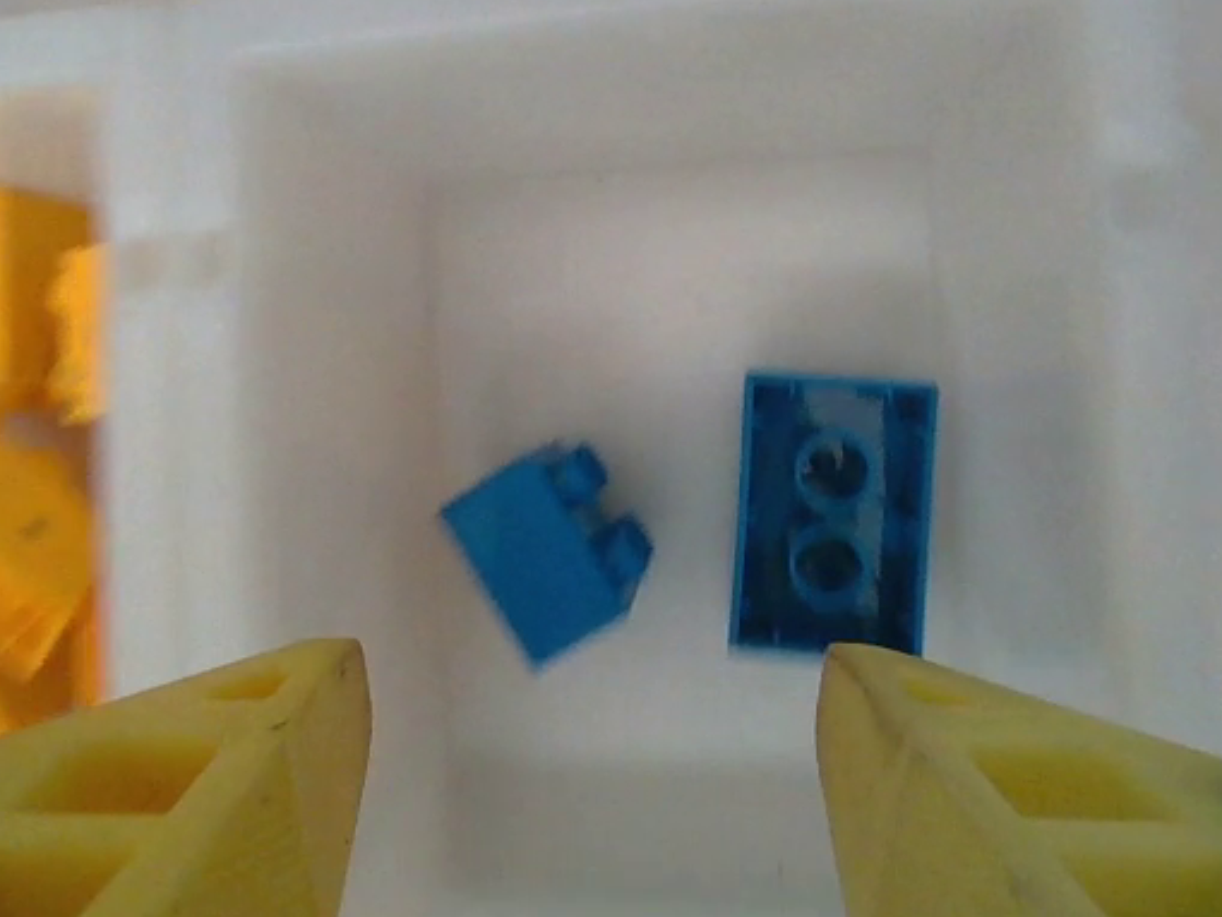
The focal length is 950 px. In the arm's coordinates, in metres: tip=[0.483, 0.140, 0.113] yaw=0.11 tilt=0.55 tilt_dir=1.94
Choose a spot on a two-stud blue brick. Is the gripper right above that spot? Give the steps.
Two-stud blue brick: pixel (546, 560)
Going straight down, the gripper lands at: (654, 567)
Error right in the image ≈ -0.017 m
Error up in the image ≈ 0.004 m
Image right, in the arm's axes = (cos(yaw), sin(yaw)) = (cos(0.11), sin(0.11)) = (0.994, 0.110)
Image up, in the arm's axes = (-sin(yaw), cos(yaw)) = (-0.110, 0.994)
Move = error right * image right + error up * image up = -0.017 * (0.994, 0.110) + 0.004 * (-0.110, 0.994) = (-0.017, 0.002) m
New position = tip + move = (0.483, 0.140) + (-0.017, 0.002) = (0.466, 0.142) m
Length of the move = sqrt((-0.017)^2 + 0.002^2) = 0.017 m
Lined up (within 0.02 m)? 0.017 < 0.02, so yes
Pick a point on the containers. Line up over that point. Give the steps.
Containers: pixel (659, 3)
Going straight down, the gripper lands at: (654, 567)
Error right in the image ≈ 0.004 m
Error up in the image ≈ 0.077 m
Image right, in the arm's axes = (cos(yaw), sin(yaw)) = (cos(0.11), sin(0.11)) = (0.994, 0.110)
Image up, in the arm's axes = (-sin(yaw), cos(yaw)) = (-0.110, 0.994)
Move = error right * image right + error up * image up = 0.004 * (0.994, 0.110) + 0.077 * (-0.110, 0.994) = (-0.004, 0.077) m
New position = tip + move = (0.483, 0.140) + (-0.004, 0.077) = (0.479, 0.217) m
Length of the move = sqrt((-0.004)^2 + 0.077^2) = 0.077 m
Lined up to begin with (within 0.02 m)? 0.077 >= 0.02, so no
